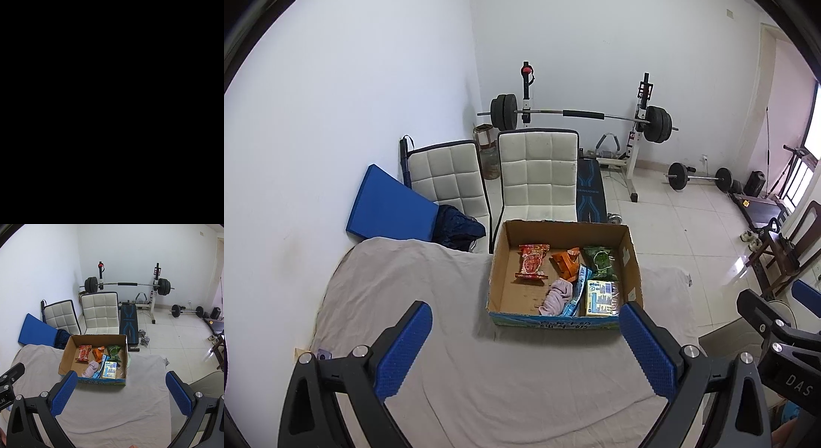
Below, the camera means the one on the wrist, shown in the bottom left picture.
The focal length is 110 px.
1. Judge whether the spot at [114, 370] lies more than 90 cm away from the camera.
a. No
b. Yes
a. No
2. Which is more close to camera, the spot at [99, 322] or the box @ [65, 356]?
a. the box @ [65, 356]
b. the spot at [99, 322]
a. the box @ [65, 356]
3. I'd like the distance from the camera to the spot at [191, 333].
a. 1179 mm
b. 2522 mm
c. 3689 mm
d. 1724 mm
d. 1724 mm
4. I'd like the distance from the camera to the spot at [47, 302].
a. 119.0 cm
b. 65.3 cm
a. 119.0 cm
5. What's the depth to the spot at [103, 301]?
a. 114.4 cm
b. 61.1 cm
a. 114.4 cm
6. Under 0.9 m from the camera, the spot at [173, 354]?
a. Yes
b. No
b. No
